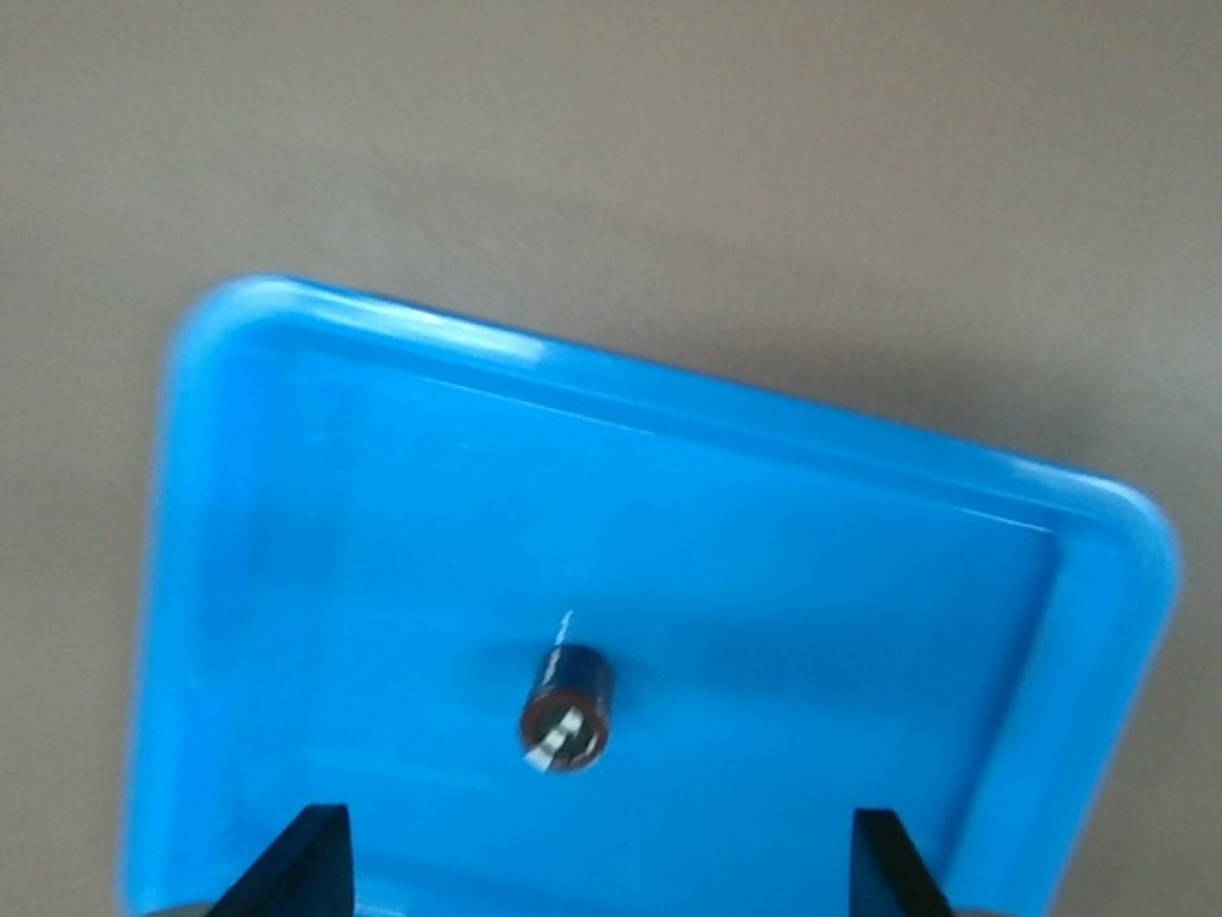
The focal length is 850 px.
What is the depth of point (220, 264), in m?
0.284
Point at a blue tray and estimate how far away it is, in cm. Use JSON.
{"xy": [845, 613], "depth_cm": 31.3}
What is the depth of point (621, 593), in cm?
31.2
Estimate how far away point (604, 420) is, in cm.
29.5
